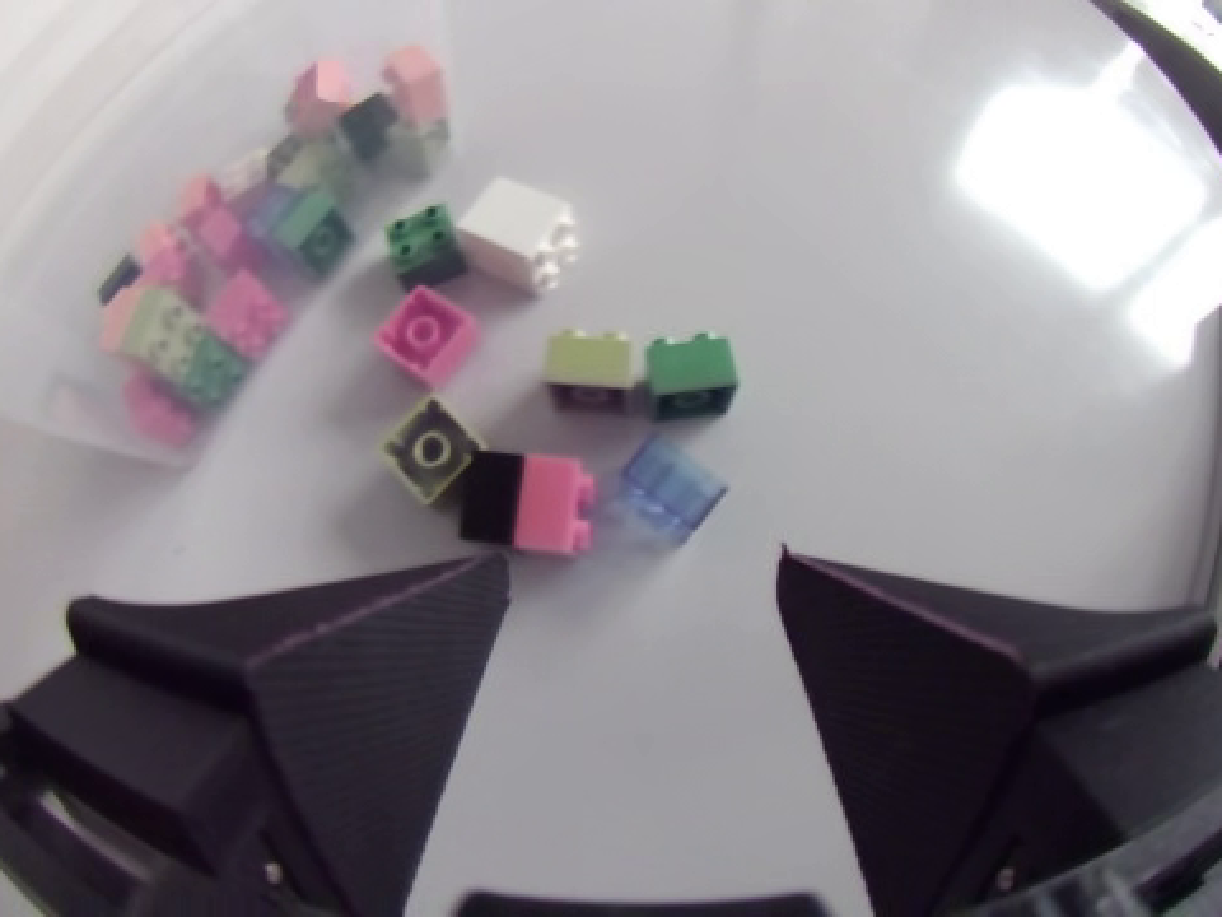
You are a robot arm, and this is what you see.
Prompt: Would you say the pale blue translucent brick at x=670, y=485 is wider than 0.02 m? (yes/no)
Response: Yes

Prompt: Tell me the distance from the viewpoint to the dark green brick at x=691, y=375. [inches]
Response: Its depth is about 8.0 in.

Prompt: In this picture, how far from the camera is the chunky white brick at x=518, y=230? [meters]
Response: That's 0.226 m.

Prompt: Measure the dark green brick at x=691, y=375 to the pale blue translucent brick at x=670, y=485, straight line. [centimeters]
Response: 4.0 cm or so.

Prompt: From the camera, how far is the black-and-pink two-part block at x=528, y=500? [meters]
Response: About 0.188 m from the camera.

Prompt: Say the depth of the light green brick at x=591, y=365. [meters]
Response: I'd say 0.204 m.

